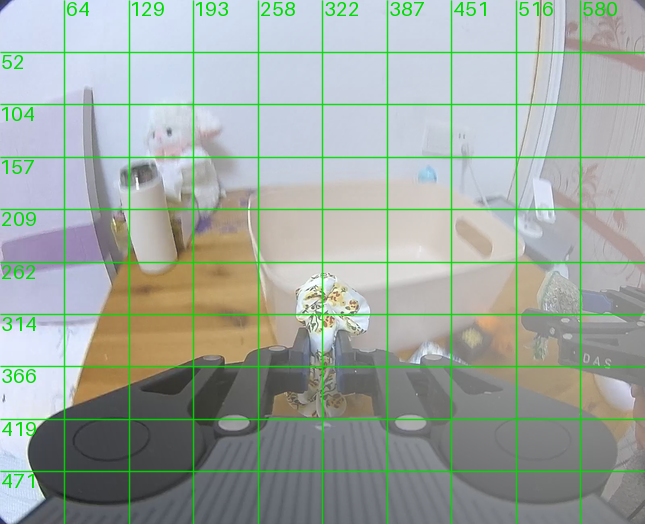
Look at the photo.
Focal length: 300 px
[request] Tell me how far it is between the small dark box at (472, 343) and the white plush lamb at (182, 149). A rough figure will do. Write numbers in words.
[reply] Five hundred twenty-seven millimetres
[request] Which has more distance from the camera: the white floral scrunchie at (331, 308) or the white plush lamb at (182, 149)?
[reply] The white plush lamb
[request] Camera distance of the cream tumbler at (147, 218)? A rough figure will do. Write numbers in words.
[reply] Three hundred forty-three millimetres
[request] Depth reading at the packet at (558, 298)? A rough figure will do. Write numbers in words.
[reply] One hundred eighty-two millimetres
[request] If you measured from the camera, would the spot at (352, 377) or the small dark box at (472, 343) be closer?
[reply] The spot at (352, 377)
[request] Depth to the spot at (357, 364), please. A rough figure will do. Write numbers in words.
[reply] One hundred seven millimetres
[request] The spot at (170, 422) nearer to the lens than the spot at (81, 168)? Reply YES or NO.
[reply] YES
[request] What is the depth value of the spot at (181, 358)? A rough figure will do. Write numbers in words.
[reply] Two hundred eighty-two millimetres
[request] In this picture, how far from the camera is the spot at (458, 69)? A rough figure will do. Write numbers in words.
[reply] Five hundred eighty-seven millimetres
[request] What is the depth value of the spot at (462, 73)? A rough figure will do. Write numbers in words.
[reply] Five hundred ninety-four millimetres
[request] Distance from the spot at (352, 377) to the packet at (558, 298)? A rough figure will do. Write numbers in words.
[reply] One hundred ninety-three millimetres
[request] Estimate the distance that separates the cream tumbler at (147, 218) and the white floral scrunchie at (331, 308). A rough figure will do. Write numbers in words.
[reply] Three hundred ten millimetres
